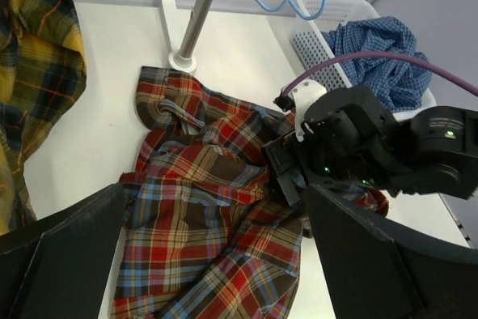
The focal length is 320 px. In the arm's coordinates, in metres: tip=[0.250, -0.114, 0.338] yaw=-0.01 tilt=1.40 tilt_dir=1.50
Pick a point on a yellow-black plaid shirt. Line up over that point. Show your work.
Yellow-black plaid shirt: at (23, 71)
Going straight down, the gripper lands at: (129, 277)
Offset right in the picture ≈ -0.177 m
Offset up in the picture ≈ 0.232 m
Picture right, in the arm's axes = (cos(yaw), sin(yaw)) = (cos(-0.01), sin(-0.01)) = (1.000, -0.010)
Picture up, in the arm's axes = (-sin(yaw), cos(yaw)) = (0.010, 1.000)
Move = offset right × picture right + offset up × picture up = -0.177 × (1.000, -0.010) + 0.232 × (0.010, 1.000) = (-0.175, 0.234) m
New position = tip + move = (0.250, -0.114) + (-0.175, 0.234) = (0.075, 0.120) m
Distance to move = √((-0.175)² + 0.234²) = 0.292 m
Already lined up (within 0.02 m)? 0.292 ≥ 0.02, so no
